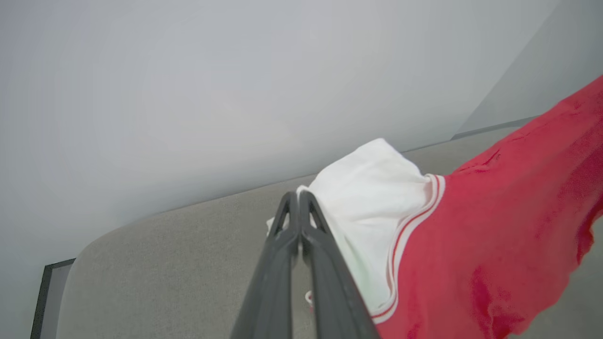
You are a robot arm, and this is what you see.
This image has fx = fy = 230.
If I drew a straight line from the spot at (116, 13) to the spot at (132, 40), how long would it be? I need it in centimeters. 3.4 cm
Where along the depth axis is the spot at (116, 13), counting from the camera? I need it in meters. 0.246 m
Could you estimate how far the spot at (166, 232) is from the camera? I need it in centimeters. 40.4 cm
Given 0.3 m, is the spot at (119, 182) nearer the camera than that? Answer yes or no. no
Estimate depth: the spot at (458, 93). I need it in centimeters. 48.7 cm
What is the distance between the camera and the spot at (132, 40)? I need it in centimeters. 27.6 cm
